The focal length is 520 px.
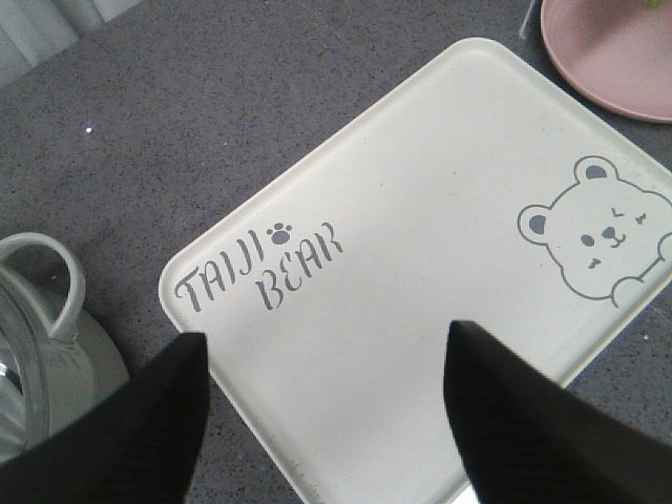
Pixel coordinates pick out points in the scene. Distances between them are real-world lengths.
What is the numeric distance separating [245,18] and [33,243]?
327mm

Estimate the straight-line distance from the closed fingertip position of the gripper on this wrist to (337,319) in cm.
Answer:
28.3

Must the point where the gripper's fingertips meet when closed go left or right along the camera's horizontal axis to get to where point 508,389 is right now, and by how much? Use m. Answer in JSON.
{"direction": "right", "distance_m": 0.030}

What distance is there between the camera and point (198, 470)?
1.210 ft

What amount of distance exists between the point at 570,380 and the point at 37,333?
13.40 inches

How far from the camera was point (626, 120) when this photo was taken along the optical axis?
0.455m

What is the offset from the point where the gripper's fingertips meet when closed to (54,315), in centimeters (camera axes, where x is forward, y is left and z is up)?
(17.9, 15.6, -1.9)

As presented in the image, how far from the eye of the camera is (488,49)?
481 millimetres

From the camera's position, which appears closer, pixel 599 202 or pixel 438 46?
pixel 599 202

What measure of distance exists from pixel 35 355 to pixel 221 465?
0.526 ft

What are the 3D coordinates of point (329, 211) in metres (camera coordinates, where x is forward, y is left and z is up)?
(0.435, -0.004, 0.015)

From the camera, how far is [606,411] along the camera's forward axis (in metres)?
0.366

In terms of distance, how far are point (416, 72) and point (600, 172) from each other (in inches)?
7.03

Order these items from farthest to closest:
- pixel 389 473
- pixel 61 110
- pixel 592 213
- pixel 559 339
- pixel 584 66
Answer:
pixel 61 110
pixel 584 66
pixel 592 213
pixel 559 339
pixel 389 473

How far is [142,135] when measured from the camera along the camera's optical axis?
484 millimetres

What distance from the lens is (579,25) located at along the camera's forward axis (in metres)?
0.486

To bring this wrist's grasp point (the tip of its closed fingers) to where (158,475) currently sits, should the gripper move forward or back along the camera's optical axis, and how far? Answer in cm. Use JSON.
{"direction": "back", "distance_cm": 3.4}

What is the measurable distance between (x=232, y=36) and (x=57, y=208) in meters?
0.237

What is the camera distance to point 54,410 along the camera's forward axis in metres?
0.266

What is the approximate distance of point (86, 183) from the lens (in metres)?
0.468

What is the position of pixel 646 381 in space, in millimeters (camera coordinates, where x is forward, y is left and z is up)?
(372, -230, -109)

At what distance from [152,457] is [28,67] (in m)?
0.554

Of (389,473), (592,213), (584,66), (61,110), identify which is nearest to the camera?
(389,473)

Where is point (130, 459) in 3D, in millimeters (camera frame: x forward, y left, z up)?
(74, 28, -33)

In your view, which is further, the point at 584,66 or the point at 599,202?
the point at 584,66

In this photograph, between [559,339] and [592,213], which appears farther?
[592,213]

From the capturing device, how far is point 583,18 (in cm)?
48.9
